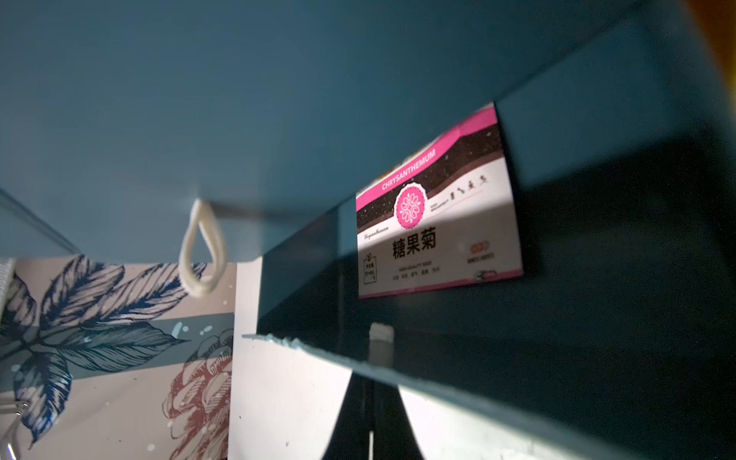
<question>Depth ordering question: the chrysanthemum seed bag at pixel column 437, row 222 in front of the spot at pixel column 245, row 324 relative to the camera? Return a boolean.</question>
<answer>true</answer>
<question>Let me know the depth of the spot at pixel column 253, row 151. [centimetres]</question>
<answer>around 7.3 centimetres</answer>
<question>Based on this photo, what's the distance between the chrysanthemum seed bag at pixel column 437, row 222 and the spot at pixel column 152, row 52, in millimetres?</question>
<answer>around 105 millimetres</answer>
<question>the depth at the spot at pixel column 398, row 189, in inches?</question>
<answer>around 5.4 inches</answer>
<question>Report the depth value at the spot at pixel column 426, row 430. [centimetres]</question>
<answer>around 13.8 centimetres</answer>
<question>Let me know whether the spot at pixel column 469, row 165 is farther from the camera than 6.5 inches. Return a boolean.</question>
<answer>false</answer>
